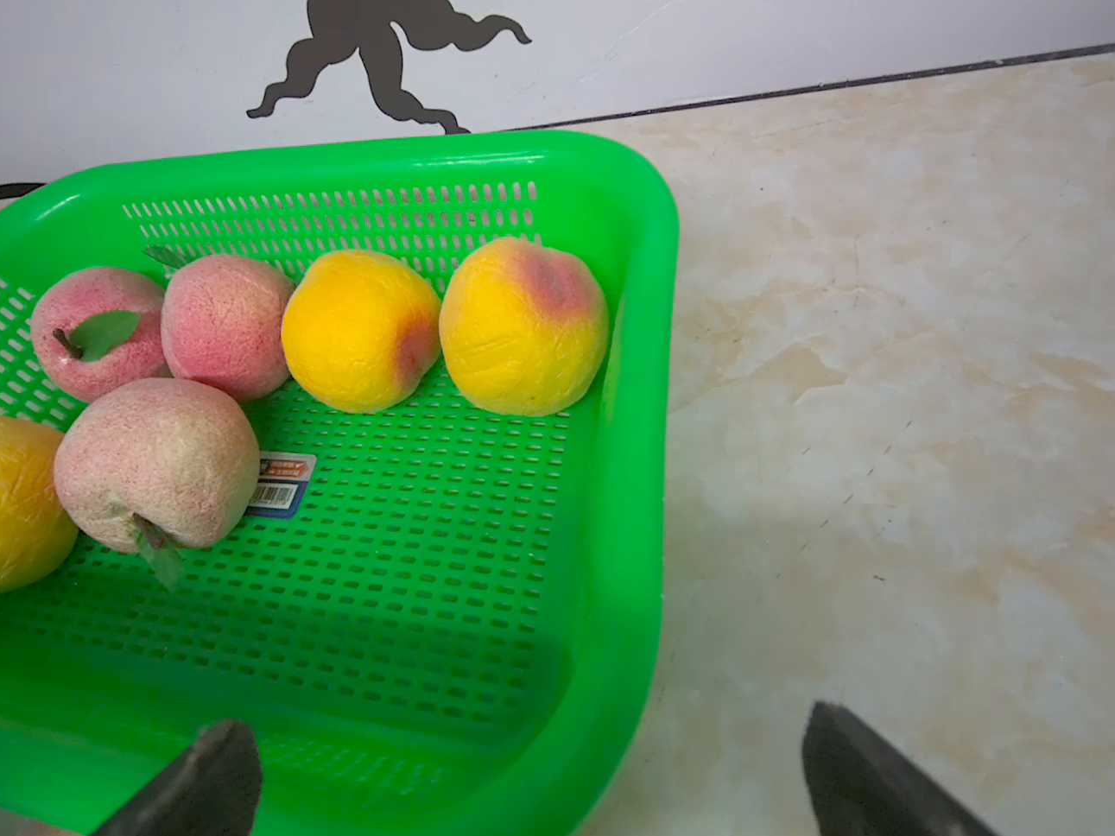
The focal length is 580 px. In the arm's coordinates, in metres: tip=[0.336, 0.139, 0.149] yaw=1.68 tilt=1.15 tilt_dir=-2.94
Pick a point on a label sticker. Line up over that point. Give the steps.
Label sticker: at (286, 468)
Where the gripper would land: (572, 796)
Gap right in the picture ≈ -0.156 m
Gap up in the picture ≈ 0.151 m
Picture right, in the arm's axes = (cos(yaw), sin(yaw)) = (cos(1.68), sin(1.68)) = (-0.109, 0.994)
Picture up, in the arm's axes = (-sin(yaw), cos(yaw)) = (-0.994, -0.109)
Move = gap right × picture right + gap up × picture up = -0.156 × (-0.109, 0.994) + 0.151 × (-0.994, -0.109) = (-0.133, -0.172) m
Target = tip + move = (0.336, 0.139) + (-0.133, -0.172) = (0.203, -0.033) m
Length of the move = √((-0.133)² + (-0.172)²) = 0.217 m
Lined up to begin with (within 0.02 m)? 0.217 ≥ 0.02, so no
